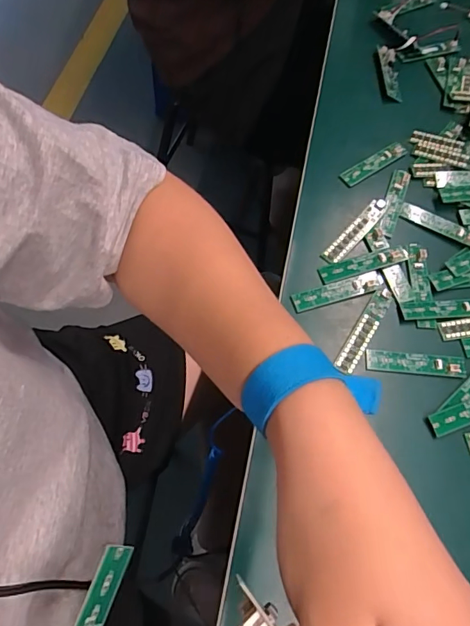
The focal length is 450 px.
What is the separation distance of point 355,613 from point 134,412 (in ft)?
1.344

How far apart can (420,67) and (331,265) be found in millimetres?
309

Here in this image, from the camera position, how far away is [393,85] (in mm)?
503

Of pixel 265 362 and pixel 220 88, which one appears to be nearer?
pixel 265 362

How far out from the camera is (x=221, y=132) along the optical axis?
3.087 ft

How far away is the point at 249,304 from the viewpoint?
0.686ft

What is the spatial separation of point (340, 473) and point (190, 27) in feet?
2.648

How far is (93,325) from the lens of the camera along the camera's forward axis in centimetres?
56.7

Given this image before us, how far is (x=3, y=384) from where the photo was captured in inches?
8.50

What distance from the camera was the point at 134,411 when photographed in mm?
511

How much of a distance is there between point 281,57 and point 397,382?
60.9cm

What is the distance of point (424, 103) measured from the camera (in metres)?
0.502

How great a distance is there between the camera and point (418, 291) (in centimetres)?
40.1

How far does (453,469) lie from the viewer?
34.4 centimetres

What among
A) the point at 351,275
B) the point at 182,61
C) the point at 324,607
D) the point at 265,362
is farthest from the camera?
the point at 182,61

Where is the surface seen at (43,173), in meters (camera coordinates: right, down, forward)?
(-0.087, -0.063, 0.204)

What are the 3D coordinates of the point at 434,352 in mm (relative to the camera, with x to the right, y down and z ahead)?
(171, 34, 383)

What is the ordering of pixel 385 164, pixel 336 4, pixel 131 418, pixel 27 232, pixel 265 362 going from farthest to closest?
pixel 336 4
pixel 131 418
pixel 385 164
pixel 27 232
pixel 265 362

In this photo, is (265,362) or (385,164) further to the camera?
(385,164)

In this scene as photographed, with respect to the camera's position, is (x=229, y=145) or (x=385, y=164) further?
(x=229, y=145)

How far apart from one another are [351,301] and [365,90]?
0.901 feet

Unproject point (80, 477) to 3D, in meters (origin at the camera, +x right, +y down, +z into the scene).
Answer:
(-0.115, 0.123, 0.336)

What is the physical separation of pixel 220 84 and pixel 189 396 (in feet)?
1.963
